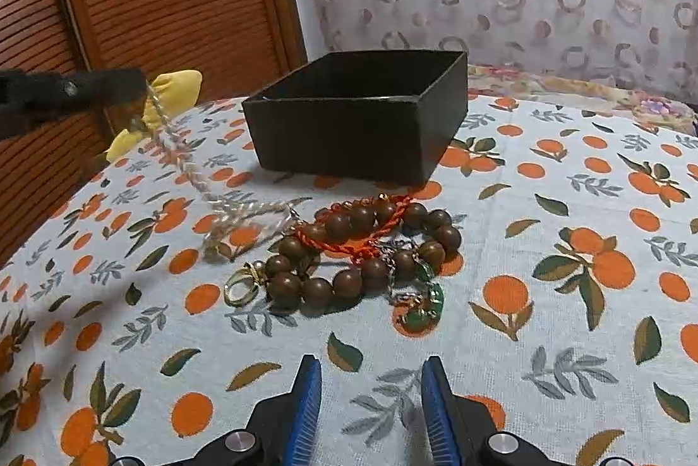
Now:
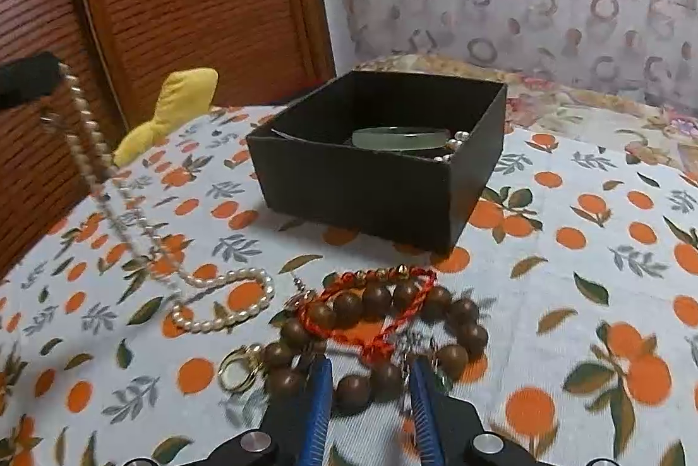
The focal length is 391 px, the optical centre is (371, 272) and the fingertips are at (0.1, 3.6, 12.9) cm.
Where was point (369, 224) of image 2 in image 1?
[352, 166]
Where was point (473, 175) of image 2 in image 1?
[441, 129]
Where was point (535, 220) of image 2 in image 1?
[499, 159]
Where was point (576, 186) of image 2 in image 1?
[535, 134]
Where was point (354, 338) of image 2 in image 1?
[344, 248]
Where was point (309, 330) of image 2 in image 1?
[305, 243]
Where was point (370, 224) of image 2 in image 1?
[352, 165]
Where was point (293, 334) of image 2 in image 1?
[291, 249]
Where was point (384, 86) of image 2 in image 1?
[357, 64]
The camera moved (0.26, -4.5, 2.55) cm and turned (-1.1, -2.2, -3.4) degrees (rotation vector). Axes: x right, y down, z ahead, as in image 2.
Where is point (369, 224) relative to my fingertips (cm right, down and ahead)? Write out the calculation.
Match in image 1: (352, 166)
Lens distortion: small
With the camera's turn undone = (352, 166) rotated by (1.1, 2.2, 3.4) degrees = (374, 157)
Shift in y = 157 - 224 = -67 px
Pixels from centre = 157 - 272 = -115 px
Depth = (focal length * move down - pixels from centre * move ahead) / shift = (391 * (-4.5) - (-115) * 2.55) / (-67) = (-1759.5 - (-293.25)) / (-67) = -1466.25 / (-67) = 21.9 cm
Right of the camera = (x - centre x) * depth / focal length = (369 - 371) * 21.9 / 391 = -0.1 cm
Down from the camera = (y - centre y) * depth / focal length = (224 - 272) * 21.9 / 391 = -2.7 cm
Offset = (right, down, depth) - fingertips = (-0.1, -2.7, 21.9) - (0.1, 3.6, 12.9) = (-0.2, -6.3, 9.0) cm
Between the fingers? no
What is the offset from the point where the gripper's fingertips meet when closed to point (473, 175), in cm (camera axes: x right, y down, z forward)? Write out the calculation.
Match in image 1: (441, 129)
Lens distortion: too large to triangulate
Estimated depth ~ 20.6 cm
Right of the camera ~ 5.7 cm
Down from the camera ~ -5.4 cm
Offset = (right, down, depth) - fingertips = (5.7, -5.4, 20.6) - (0.1, 3.6, 12.9) = (5.6, -9.0, 7.7) cm
Between the fingers? no
